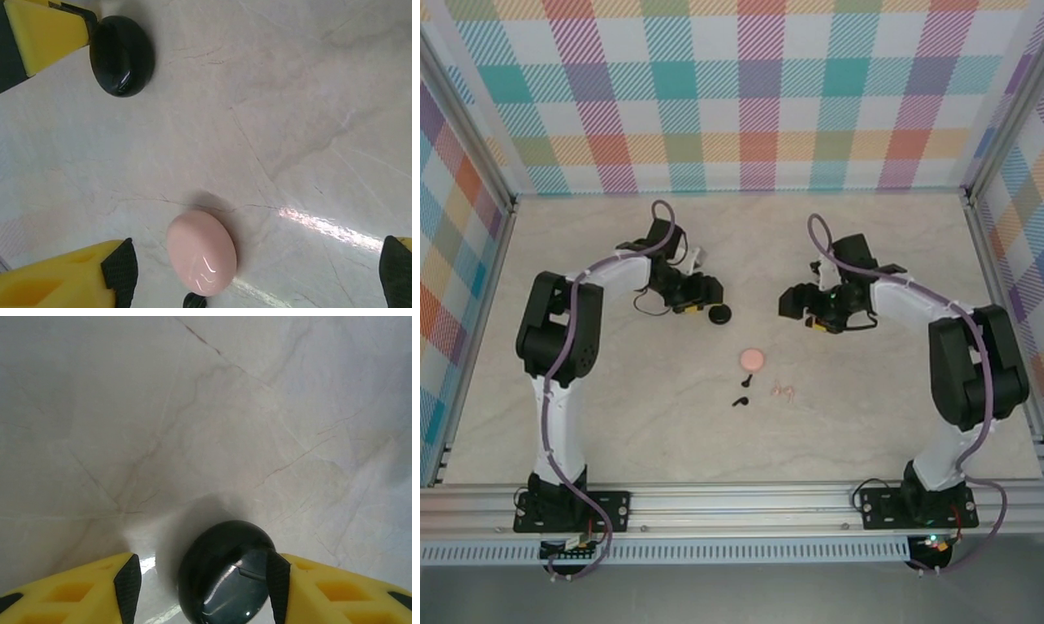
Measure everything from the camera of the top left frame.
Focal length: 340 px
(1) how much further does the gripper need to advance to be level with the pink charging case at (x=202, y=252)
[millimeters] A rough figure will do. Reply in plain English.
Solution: 66 millimetres along the approach axis.
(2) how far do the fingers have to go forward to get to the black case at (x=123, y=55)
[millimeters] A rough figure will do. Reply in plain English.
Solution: That'd be 122 millimetres.
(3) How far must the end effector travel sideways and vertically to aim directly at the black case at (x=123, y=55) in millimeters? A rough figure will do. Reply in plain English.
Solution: Move the gripper 75 millimetres to the left and 26 millimetres up.
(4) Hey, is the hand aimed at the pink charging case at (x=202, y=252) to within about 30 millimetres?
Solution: no
